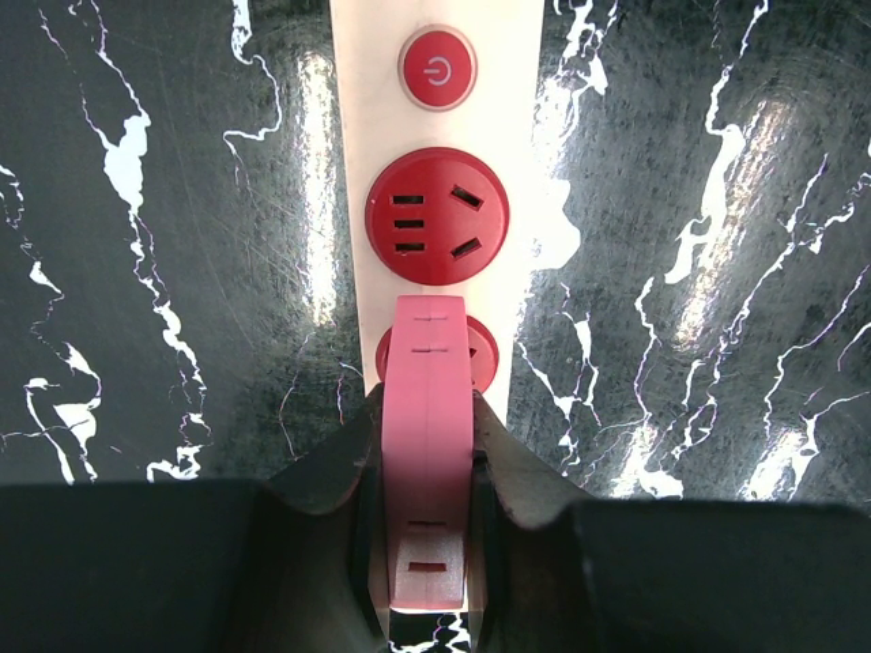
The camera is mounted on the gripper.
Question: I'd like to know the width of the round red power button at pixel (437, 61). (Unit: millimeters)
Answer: Around 17 millimeters across.

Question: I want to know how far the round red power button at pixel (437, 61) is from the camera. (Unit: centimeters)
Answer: I'd say 11.8 centimeters.

